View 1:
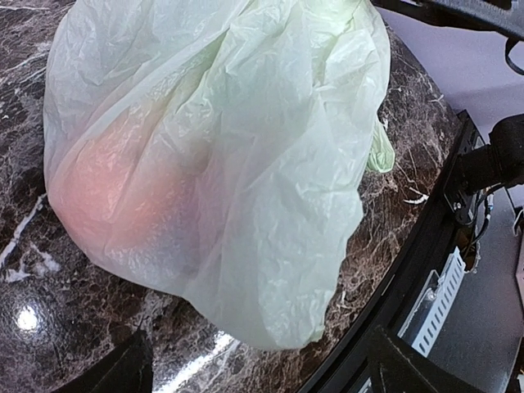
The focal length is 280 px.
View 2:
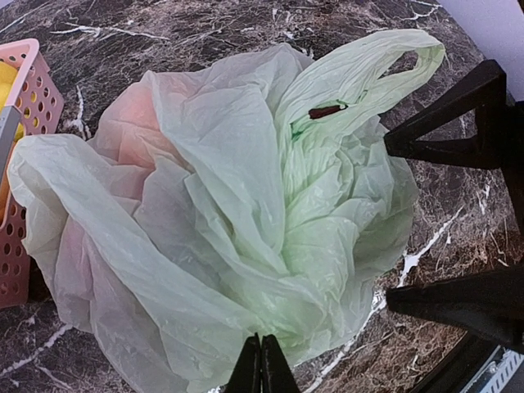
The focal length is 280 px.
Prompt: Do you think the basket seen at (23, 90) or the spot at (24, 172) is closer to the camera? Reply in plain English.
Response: Of the spot at (24, 172) and the basket seen at (23, 90), the one nearer the lens is the spot at (24, 172).

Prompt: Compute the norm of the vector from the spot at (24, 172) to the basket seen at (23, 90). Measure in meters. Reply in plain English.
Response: A string stretched from the spot at (24, 172) to the basket seen at (23, 90) would measure 0.084 meters.

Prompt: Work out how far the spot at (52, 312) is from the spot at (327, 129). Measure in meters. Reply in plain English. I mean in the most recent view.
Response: The distance of the spot at (52, 312) from the spot at (327, 129) is about 0.241 meters.

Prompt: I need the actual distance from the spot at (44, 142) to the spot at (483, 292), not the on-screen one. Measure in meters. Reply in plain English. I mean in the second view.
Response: Straight-line distance, the spot at (44, 142) to the spot at (483, 292): 0.201 meters.

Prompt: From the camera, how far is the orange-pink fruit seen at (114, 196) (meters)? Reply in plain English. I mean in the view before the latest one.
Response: The orange-pink fruit seen at (114, 196) lies at roughly 0.113 meters from the camera.

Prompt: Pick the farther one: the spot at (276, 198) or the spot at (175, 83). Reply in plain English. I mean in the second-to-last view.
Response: As for the spot at (276, 198) and the spot at (175, 83), the farther away is the spot at (175, 83).

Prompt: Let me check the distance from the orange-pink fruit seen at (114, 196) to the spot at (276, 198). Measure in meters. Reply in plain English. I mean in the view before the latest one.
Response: The orange-pink fruit seen at (114, 196) and the spot at (276, 198) sit about 0.074 meters from each other.

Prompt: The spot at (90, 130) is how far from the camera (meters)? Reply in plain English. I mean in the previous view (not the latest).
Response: The camera is separated from the spot at (90, 130) by 0.108 meters.

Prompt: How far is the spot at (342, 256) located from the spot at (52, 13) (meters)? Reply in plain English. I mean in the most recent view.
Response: The Euclidean distance from the spot at (342, 256) to the spot at (52, 13) measures 0.440 meters.

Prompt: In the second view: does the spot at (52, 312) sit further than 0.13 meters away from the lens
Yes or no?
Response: yes

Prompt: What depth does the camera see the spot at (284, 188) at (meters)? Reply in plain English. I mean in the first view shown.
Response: The spot at (284, 188) appears at a camera distance of 0.083 meters.

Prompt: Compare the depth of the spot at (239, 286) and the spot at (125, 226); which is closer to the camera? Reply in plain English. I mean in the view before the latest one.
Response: Comparing the spot at (239, 286) with the spot at (125, 226), the nearer to the camera is the spot at (239, 286).

